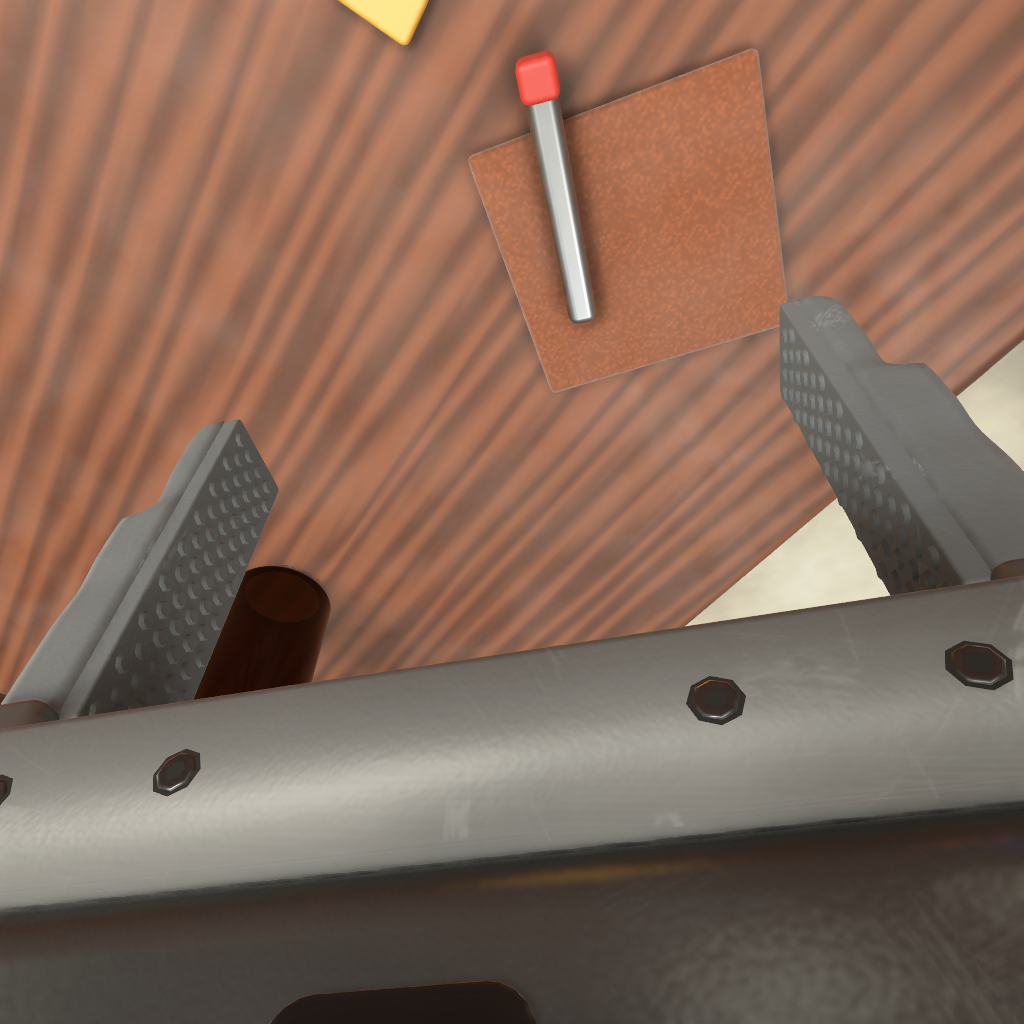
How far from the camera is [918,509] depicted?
9.1cm

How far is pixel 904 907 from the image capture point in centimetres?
4.6

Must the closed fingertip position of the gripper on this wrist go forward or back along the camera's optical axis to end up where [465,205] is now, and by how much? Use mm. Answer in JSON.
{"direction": "forward", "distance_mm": 142}

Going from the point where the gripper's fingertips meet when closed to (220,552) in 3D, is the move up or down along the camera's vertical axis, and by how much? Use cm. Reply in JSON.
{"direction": "down", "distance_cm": 3.0}

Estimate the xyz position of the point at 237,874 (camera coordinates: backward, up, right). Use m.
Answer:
(-0.060, -0.030, -0.022)

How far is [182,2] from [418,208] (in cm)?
10.2

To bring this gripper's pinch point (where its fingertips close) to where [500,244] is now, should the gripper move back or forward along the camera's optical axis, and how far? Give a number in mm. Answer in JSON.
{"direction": "forward", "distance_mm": 147}

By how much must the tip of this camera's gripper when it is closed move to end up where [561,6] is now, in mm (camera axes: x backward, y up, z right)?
(-99, 152, 18)

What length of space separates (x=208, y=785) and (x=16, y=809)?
0.067 ft

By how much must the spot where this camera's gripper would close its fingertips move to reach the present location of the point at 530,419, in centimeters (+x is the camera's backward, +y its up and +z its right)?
(-20.7, 2.3, 1.0)

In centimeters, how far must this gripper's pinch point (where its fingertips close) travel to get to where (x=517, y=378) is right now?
19.7

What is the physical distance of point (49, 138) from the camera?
281 mm

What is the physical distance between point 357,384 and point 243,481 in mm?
206

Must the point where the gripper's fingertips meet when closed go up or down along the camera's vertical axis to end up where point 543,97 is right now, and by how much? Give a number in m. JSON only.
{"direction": "up", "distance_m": 0.121}

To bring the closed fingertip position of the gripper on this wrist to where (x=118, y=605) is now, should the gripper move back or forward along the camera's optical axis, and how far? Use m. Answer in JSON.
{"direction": "back", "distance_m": 0.039}

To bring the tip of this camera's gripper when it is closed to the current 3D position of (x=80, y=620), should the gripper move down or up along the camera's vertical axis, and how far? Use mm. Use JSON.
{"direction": "down", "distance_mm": 39}

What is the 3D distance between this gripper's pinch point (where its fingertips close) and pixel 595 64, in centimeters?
18.0

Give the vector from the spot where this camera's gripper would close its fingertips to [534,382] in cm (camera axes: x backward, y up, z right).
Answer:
(-19.4, 3.9, 1.2)

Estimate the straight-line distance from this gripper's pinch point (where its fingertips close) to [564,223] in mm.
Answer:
159

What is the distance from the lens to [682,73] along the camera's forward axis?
0.265 metres
